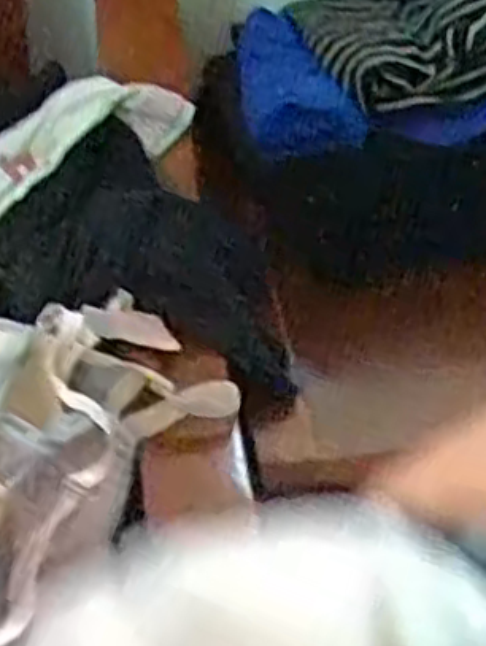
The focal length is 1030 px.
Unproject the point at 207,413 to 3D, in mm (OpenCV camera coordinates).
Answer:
(-27, 68, 767)

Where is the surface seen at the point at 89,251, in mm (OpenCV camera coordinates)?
(-132, -61, 882)

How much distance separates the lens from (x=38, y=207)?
0.864 metres

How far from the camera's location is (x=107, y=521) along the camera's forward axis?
70.8 centimetres

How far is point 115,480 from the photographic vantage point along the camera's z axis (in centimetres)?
71.2

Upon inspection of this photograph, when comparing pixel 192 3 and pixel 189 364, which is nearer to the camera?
pixel 189 364

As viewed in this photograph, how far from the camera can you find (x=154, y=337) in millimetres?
817

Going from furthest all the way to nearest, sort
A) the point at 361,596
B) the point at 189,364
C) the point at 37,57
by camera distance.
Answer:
the point at 37,57
the point at 189,364
the point at 361,596

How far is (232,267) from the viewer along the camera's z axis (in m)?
0.910

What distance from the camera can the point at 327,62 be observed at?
865 millimetres

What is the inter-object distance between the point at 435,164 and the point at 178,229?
241 millimetres

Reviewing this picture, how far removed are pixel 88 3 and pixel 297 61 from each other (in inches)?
7.76

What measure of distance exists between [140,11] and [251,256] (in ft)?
0.795

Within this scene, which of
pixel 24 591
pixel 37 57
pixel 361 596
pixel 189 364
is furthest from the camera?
pixel 37 57

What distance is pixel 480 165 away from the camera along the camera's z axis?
939 mm

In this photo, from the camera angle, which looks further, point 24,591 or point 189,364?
point 189,364

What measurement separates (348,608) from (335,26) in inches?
31.94

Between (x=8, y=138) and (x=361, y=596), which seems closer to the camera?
(x=361, y=596)

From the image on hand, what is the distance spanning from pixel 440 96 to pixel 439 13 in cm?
7.4

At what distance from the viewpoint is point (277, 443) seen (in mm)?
859

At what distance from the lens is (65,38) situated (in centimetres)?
90.6

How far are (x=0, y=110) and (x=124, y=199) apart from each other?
14.6cm

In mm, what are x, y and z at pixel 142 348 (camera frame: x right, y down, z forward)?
(-78, 20, 793)
